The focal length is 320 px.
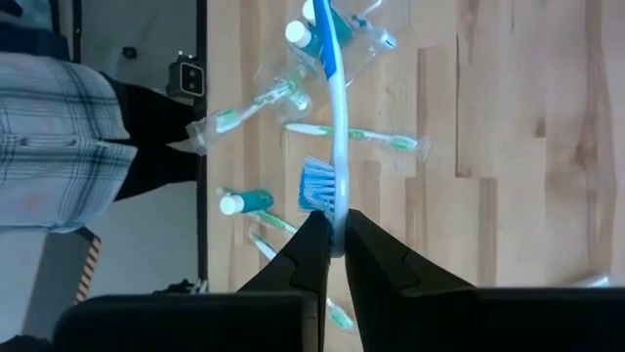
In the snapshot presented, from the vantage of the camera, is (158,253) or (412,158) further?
(158,253)

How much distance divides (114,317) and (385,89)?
1.314ft

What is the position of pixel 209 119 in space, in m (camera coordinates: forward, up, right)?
(0.283, 0.049, -0.090)

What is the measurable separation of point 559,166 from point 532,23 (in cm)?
15.5

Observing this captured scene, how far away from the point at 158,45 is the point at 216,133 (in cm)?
168.1

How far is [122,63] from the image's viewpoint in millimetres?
1772

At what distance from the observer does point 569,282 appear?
12.91 inches

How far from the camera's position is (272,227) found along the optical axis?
1.514ft

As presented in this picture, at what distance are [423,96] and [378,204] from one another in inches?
5.64

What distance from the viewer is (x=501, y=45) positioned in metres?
0.349

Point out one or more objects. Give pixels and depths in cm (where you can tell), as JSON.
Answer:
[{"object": "plaid shirt", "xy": [59, 147]}, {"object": "blue bristles", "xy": [314, 186], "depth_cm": 11.7}]

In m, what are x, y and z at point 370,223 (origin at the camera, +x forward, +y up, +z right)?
(0.096, -0.015, 0.018)

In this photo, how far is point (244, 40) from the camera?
0.477m

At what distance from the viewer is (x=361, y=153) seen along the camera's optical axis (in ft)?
1.349

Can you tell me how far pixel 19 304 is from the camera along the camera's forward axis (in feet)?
6.899

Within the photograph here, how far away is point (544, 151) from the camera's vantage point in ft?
1.099

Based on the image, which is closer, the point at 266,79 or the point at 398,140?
the point at 398,140

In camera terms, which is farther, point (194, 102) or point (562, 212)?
point (194, 102)
